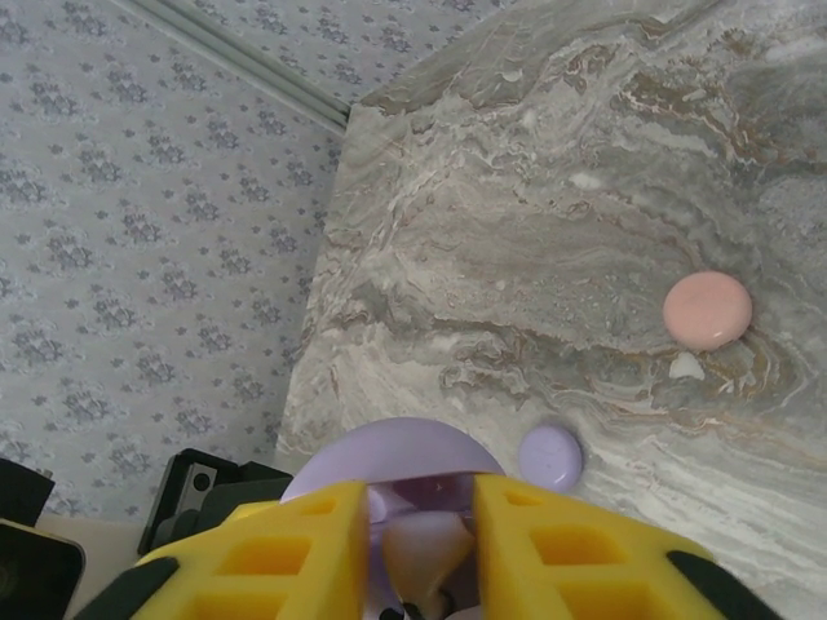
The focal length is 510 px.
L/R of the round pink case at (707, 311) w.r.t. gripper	right
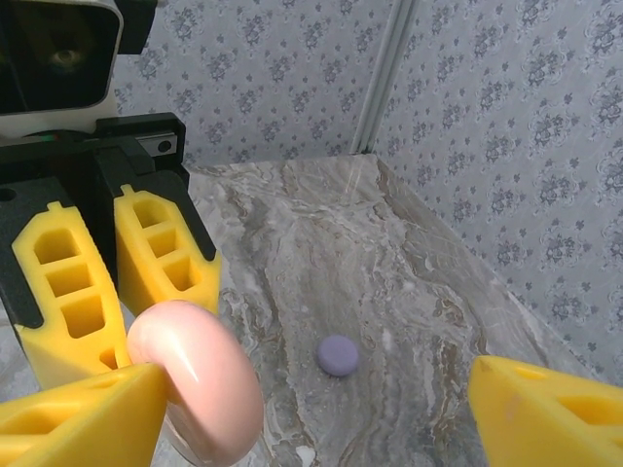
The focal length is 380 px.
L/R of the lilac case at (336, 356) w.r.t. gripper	right
